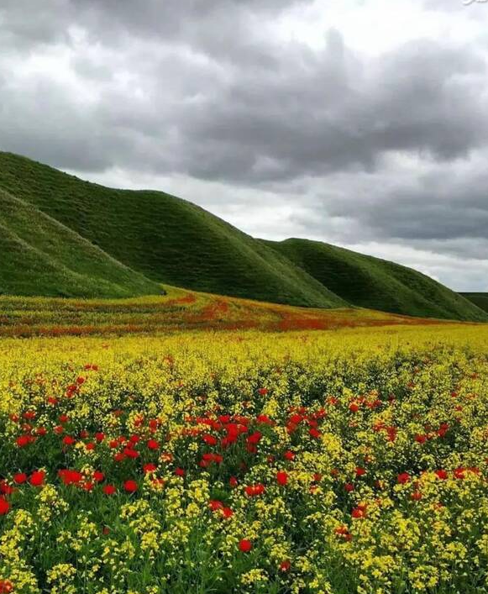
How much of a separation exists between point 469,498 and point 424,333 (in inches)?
1091

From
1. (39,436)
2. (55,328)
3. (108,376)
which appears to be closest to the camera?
(39,436)

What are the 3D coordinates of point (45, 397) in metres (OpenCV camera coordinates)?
(-4.46, 2.28, 10.55)

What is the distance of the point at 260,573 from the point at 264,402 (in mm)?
6909

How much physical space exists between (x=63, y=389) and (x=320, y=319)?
45.8 m

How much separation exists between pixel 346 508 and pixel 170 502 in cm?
285

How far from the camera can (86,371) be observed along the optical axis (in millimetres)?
12942

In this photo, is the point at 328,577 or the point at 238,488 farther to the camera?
the point at 238,488

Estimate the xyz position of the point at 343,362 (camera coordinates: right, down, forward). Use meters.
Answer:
(3.71, 2.45, 17.44)

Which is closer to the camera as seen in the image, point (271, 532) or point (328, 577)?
point (328, 577)

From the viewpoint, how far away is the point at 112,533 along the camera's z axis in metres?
5.61

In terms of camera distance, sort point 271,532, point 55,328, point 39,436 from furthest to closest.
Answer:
point 55,328 > point 39,436 > point 271,532

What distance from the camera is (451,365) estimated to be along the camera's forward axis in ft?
59.2

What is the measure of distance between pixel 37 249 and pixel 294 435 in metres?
57.5

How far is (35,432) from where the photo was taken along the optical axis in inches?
347

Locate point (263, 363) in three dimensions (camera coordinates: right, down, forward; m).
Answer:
(0.66, 2.29, 16.15)

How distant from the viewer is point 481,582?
5352 millimetres

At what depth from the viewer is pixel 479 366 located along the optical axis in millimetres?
17242

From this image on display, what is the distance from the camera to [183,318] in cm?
4382

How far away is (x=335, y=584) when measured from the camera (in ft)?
16.4

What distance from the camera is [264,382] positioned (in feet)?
44.3

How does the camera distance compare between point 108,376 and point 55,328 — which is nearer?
point 108,376

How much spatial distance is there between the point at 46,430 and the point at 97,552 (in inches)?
163
